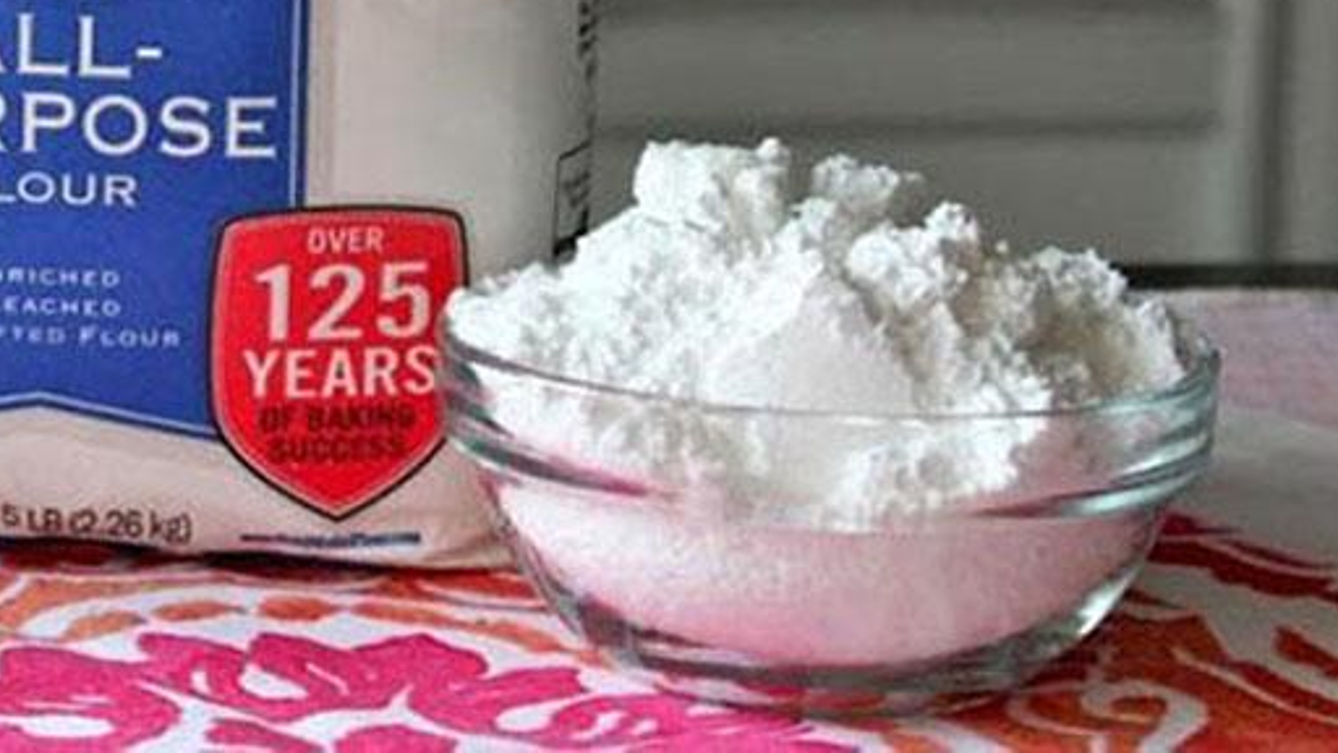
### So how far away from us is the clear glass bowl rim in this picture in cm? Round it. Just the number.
83

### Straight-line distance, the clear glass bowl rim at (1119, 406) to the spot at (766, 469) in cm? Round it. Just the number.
5

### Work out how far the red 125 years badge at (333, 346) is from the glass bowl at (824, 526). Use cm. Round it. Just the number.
10

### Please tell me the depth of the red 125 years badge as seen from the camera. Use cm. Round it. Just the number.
90

